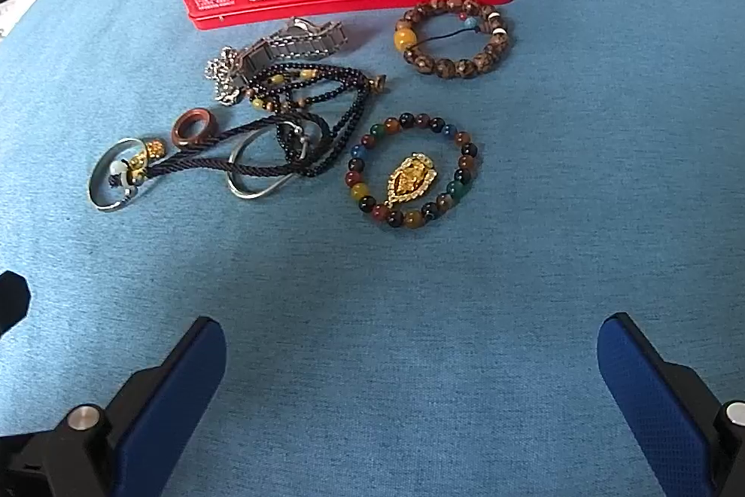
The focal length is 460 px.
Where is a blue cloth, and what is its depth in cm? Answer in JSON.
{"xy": [413, 459], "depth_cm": 14.8}
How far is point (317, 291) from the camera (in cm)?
19.0
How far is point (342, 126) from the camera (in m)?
0.236
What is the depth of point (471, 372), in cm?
16.5
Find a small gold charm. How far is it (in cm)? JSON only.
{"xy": [413, 174], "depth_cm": 21.6}
